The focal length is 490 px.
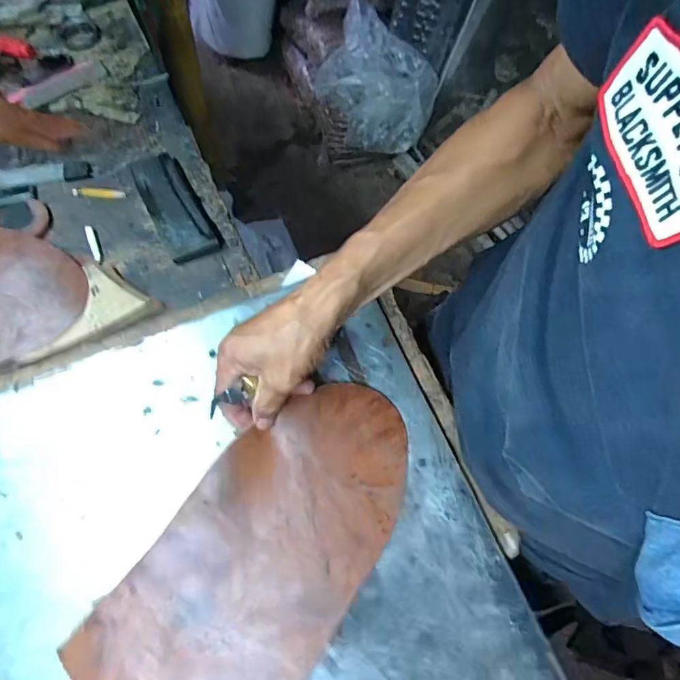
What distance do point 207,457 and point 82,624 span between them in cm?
14.9

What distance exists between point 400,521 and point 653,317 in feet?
0.869

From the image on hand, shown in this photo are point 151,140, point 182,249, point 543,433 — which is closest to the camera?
point 543,433

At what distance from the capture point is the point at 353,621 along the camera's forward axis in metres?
0.377

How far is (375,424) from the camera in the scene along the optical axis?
1.389 ft

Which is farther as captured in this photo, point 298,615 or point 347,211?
point 347,211

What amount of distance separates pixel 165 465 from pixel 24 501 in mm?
114

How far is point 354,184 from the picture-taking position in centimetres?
173.6

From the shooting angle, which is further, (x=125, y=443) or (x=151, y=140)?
(x=151, y=140)

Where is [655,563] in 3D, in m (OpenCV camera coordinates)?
(0.148, 0.105, 0.229)

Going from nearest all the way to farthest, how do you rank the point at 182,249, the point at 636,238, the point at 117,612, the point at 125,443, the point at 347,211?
the point at 636,238, the point at 117,612, the point at 125,443, the point at 182,249, the point at 347,211

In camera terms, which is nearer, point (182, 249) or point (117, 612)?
point (117, 612)

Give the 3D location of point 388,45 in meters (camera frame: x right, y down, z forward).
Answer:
(0.145, -0.875, 1.451)

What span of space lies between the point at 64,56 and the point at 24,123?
134mm

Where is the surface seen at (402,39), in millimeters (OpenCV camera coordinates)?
(184, -886, 1443)

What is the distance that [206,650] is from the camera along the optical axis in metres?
0.362

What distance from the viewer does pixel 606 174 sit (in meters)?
0.212

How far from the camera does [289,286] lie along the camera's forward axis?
472 millimetres

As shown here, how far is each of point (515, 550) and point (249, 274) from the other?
36.4 centimetres

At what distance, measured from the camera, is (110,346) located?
45.5 cm

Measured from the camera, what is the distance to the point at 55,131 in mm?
603

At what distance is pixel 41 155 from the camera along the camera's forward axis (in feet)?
1.898

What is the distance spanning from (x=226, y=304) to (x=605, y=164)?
34.6 cm
